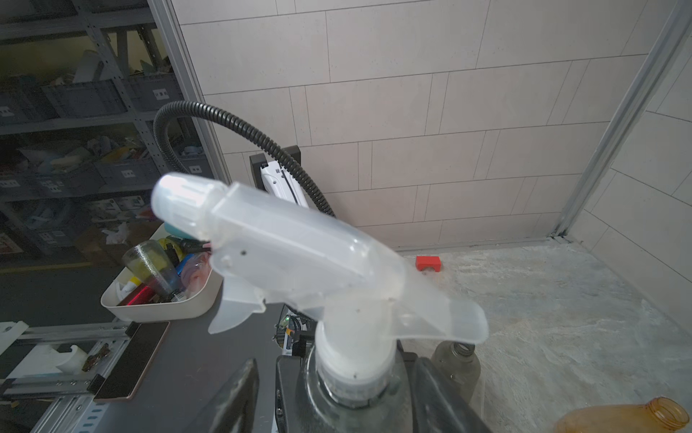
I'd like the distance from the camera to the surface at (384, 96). 0.577 m
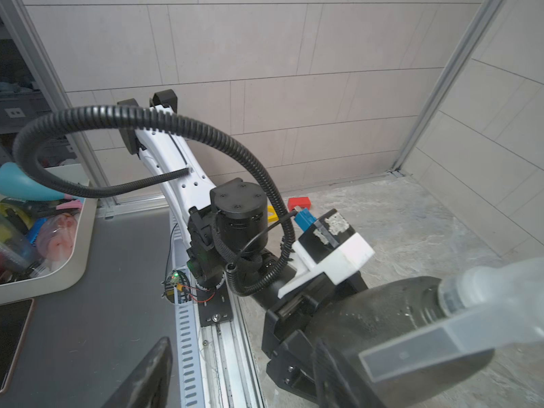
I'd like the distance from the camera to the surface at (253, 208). 0.223 m
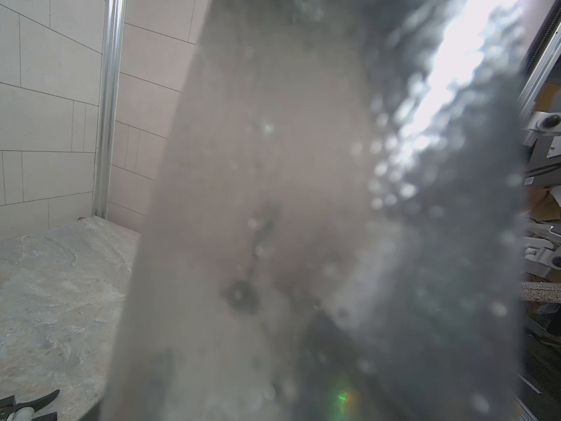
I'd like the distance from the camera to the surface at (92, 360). 0.336 m
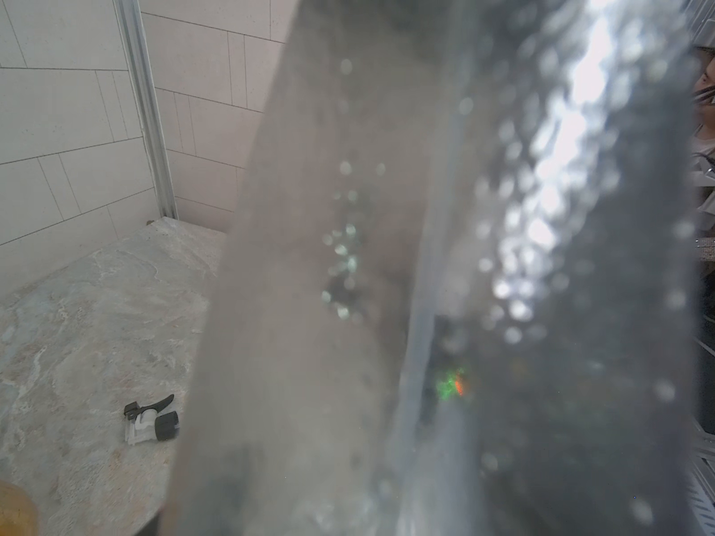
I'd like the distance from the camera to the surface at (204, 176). 0.791 m
